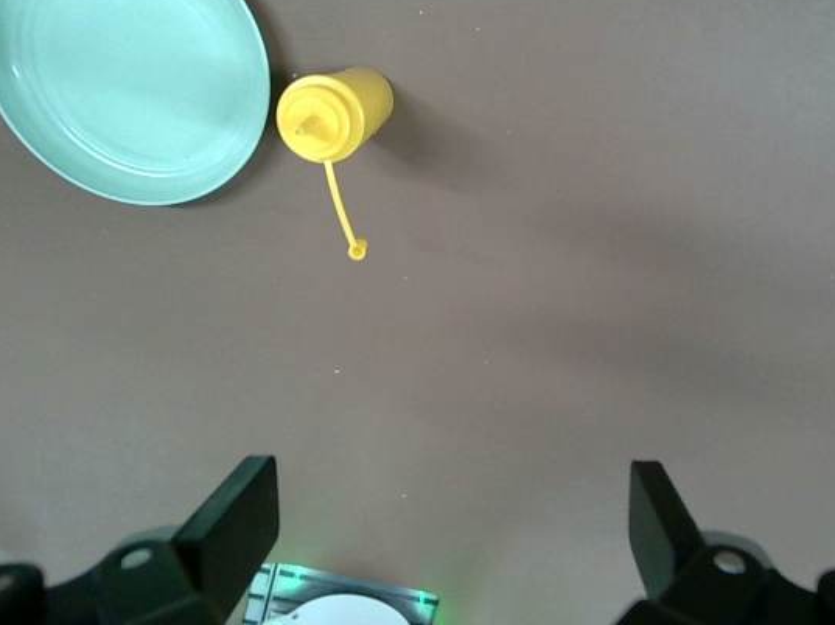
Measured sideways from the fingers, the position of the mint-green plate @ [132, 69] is 26 centimetres left.
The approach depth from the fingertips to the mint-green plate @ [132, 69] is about 30 centimetres.
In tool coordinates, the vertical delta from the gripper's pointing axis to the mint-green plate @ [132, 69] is 16 centimetres up.
